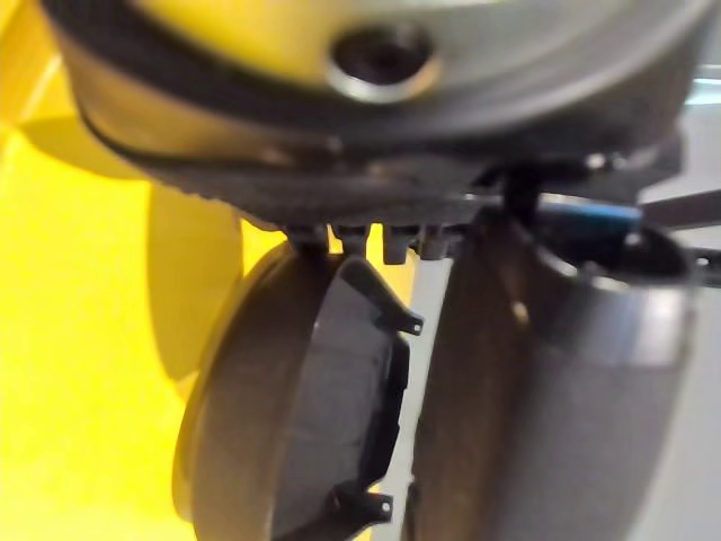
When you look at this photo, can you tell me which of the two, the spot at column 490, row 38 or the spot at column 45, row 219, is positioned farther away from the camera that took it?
the spot at column 45, row 219
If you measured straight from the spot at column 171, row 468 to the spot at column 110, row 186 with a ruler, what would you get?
about 4.3 inches
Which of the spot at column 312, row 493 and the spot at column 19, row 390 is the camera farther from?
the spot at column 312, row 493
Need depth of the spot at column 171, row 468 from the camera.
about 5.3 inches
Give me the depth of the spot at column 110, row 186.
about 3.9 inches
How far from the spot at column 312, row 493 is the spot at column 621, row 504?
about 5.4 inches
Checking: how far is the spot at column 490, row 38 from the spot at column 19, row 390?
about 5.0 inches
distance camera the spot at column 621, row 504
about 2.1 inches
